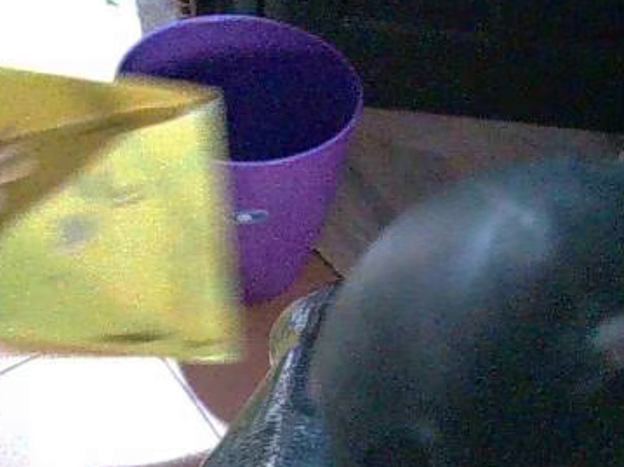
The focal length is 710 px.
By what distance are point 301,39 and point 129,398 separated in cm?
51.8

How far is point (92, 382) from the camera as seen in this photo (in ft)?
3.126

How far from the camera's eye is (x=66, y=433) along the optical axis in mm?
908

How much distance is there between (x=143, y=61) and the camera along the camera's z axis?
2.873 ft

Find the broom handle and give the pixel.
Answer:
[583,405]

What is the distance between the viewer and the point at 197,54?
0.940 m

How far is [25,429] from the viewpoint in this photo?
2.989ft

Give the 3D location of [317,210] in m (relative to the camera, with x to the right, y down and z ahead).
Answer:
(0.008, -0.028, 0.886)

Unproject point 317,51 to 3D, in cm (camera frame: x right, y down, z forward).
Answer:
(0.9, -23.6, 93.2)

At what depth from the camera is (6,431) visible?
909 mm

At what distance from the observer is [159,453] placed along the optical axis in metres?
0.891

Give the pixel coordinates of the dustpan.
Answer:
(59, 231)

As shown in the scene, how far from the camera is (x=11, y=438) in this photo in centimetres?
90.3
